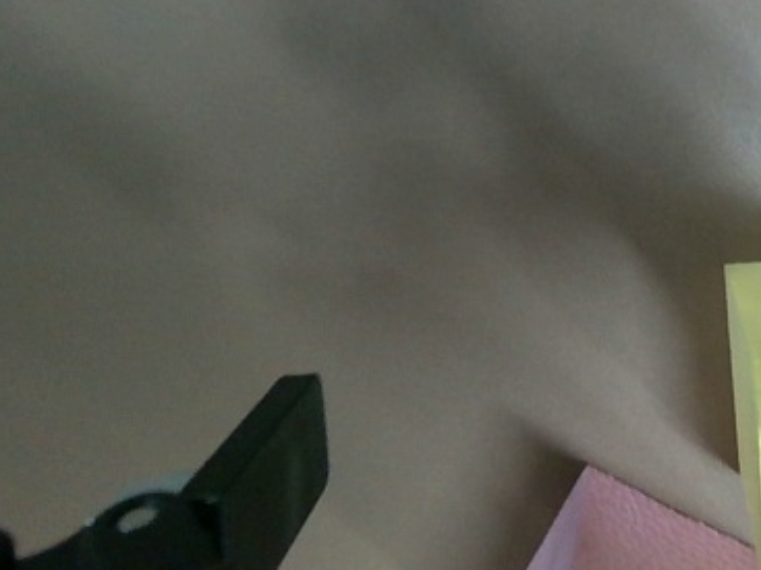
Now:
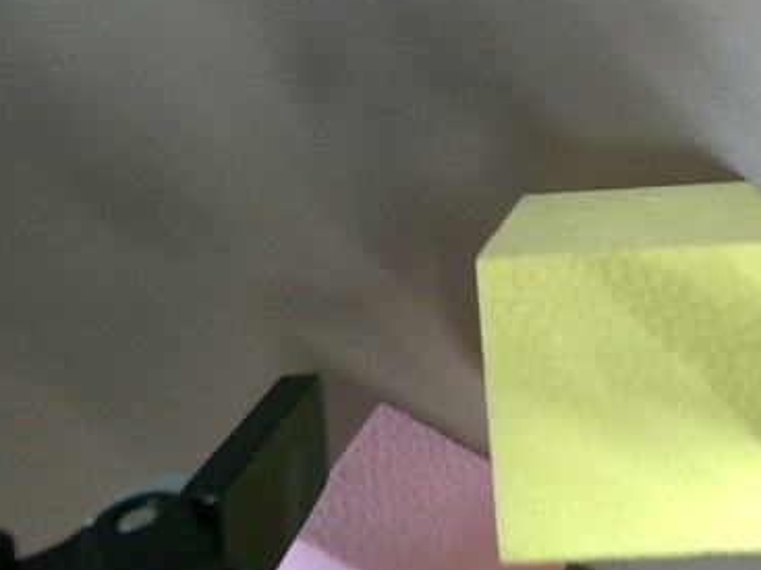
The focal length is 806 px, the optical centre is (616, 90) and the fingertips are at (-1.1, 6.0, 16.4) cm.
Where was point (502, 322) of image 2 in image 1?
out of view
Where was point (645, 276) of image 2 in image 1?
out of view
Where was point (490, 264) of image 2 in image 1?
out of view
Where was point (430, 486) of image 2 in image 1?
[655, 552]
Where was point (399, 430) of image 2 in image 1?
[610, 493]
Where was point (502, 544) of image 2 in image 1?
out of view
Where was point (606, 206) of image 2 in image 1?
out of view
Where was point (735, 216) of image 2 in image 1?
out of view
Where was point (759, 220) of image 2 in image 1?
out of view
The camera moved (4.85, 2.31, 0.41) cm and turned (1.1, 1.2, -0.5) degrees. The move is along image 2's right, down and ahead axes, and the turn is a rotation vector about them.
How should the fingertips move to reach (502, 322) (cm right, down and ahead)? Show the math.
Match in image 1: out of view, so can't triangulate
Depth by eye ≈ 14.7 cm
Right of the camera = (x − centre x) × depth / focal length = (502 − 616) × 14.7 / 806 = -2.1 cm
Down from the camera = (y − centre y) × depth / focal length = (322 − 90) × 14.7 / 806 = 4.2 cm
From the fingertips = (right, down, depth) − fingertips = (-2.1, 4.2, 14.7) − (-1.1, 6.0, 16.4) = (-1.0, -1.8, -1.7) cm
Between the fingers? no
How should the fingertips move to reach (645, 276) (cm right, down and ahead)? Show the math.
Match in image 1: out of view, so can't triangulate
Depth by eye ≈ 14.7 cm
Right of the camera = (x − centre x) × depth / focal length = (645 − 616) × 14.7 / 806 = 0.5 cm
Down from the camera = (y − centre y) × depth / focal length = (276 − 90) × 14.7 / 806 = 3.4 cm
From the fingertips = (right, down, depth) − fingertips = (0.5, 3.4, 14.7) − (-1.1, 6.0, 16.4) = (1.6, -2.6, -1.7) cm
Between the fingers? no
